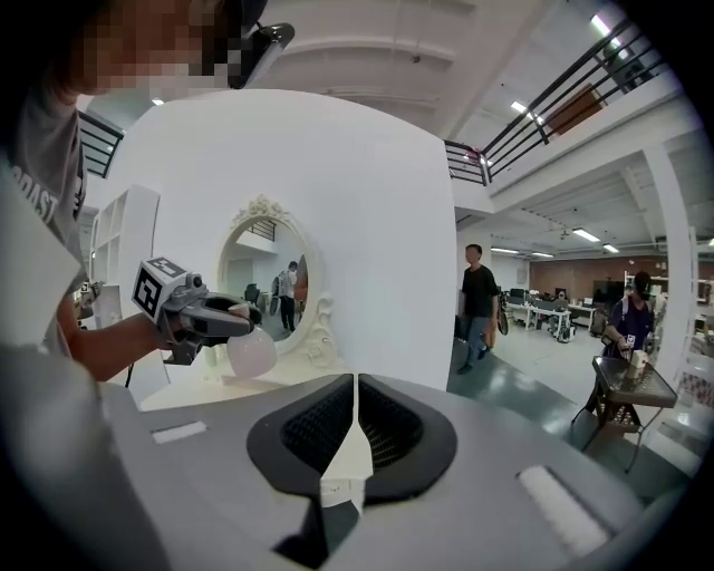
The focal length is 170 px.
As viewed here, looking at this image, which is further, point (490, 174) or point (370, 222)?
point (490, 174)

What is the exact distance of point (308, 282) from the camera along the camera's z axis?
713mm

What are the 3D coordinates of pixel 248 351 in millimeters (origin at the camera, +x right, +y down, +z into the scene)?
(-157, 93, 209)

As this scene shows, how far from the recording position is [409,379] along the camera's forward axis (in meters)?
0.785

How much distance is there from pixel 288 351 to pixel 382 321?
17.99 inches

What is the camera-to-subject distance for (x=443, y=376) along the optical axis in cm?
79.7

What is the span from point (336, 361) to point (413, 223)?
28.86 inches

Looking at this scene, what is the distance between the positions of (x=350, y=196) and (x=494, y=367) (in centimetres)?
322.7

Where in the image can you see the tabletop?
[201, 390]

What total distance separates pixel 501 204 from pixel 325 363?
3321 mm

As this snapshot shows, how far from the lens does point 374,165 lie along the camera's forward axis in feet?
2.374

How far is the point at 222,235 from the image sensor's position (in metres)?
0.697

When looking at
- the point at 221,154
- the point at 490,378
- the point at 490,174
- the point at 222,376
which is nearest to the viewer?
the point at 222,376

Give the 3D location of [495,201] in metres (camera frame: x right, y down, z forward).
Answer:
(2.328, -1.451, 2.193)

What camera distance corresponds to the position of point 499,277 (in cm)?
475.6

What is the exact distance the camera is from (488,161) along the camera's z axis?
2.328 meters

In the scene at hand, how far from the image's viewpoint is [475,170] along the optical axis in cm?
242.3

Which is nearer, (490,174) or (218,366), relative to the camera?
(218,366)
